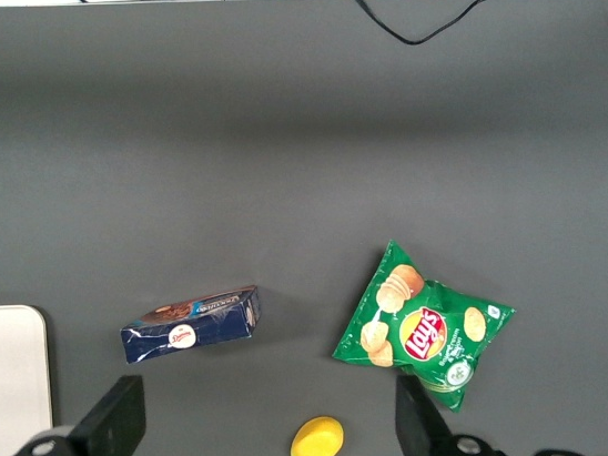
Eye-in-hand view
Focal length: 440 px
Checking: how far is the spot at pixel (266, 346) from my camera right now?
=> 628 millimetres
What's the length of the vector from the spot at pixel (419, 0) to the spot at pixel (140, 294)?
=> 566 millimetres
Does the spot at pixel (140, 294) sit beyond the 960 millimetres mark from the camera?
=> No
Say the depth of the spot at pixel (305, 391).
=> 634 millimetres
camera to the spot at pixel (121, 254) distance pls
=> 617 millimetres
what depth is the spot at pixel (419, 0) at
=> 618 millimetres
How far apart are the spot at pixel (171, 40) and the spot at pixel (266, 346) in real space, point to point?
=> 450 millimetres
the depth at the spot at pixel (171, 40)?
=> 610 millimetres
